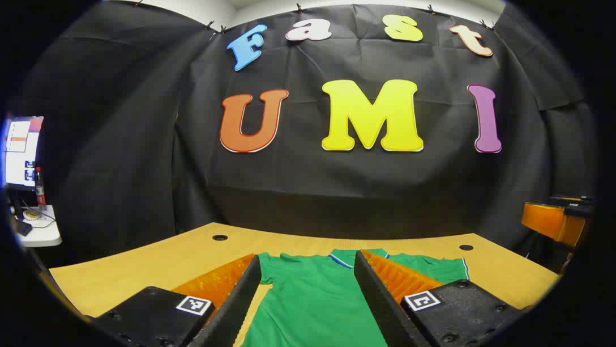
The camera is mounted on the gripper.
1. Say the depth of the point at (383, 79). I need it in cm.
approximately 58.8 cm
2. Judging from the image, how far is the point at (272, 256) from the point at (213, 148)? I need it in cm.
approximately 53.8 cm
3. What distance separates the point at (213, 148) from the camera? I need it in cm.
approximately 68.8 cm
